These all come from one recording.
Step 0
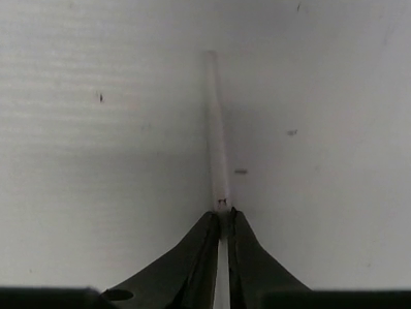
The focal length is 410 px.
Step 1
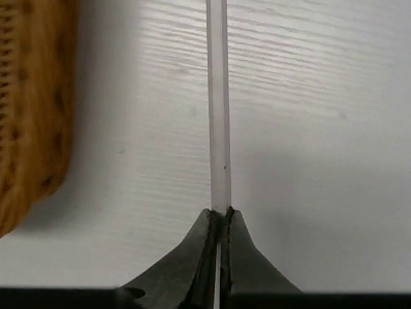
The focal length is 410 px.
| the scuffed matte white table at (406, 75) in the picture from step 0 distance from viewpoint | 12.5 centimeters |
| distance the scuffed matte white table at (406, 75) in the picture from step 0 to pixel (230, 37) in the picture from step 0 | 5.8 centimeters |
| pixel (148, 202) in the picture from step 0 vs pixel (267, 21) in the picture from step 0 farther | pixel (148, 202) in the picture from step 0 |
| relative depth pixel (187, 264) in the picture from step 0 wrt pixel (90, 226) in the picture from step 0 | -5.2 centimeters |
